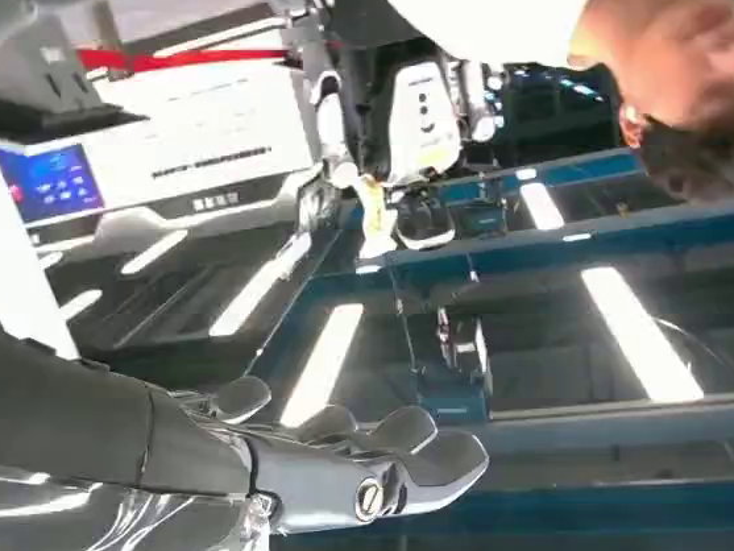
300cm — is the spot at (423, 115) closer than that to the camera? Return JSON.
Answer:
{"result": true}
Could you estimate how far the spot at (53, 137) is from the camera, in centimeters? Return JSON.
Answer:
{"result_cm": 125.4}
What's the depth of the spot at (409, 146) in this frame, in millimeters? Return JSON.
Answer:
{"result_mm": 1862}
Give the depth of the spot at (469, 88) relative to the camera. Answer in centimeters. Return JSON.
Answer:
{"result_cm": 194.0}
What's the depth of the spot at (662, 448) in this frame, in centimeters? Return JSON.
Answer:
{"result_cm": 231.6}
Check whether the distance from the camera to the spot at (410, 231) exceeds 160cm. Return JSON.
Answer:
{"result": true}
